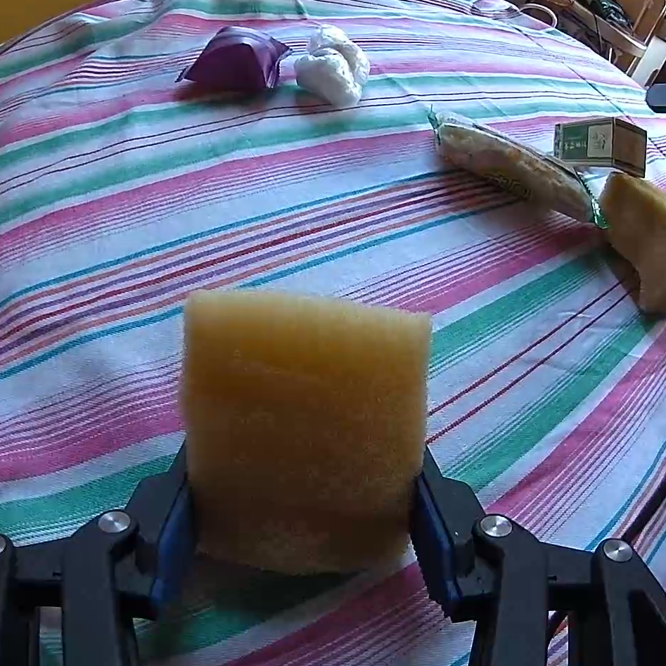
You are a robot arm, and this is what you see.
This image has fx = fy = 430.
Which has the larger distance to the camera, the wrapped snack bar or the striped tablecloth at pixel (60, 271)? wrapped snack bar
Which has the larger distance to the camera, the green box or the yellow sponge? green box
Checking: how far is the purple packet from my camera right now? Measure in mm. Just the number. 211
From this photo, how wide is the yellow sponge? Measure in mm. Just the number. 55
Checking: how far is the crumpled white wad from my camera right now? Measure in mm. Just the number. 214
